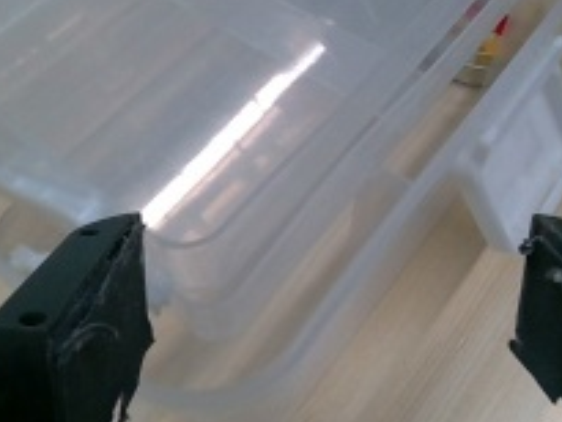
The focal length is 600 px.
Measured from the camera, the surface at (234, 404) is 24.9 cm away.
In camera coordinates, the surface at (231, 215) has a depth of 30.1 cm.
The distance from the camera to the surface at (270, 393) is 25.1 cm.
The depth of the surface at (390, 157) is 32.0 cm.
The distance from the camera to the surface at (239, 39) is 36.9 cm.
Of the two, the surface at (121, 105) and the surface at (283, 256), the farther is the surface at (121, 105).
